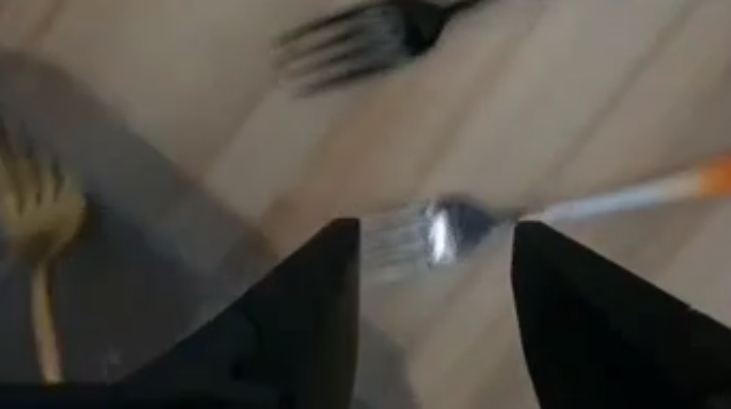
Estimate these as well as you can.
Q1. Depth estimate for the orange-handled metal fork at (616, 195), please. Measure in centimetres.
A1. Approx. 22.4cm

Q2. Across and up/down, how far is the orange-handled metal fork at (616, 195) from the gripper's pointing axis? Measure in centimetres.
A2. 6.4cm to the right; 3.8cm down

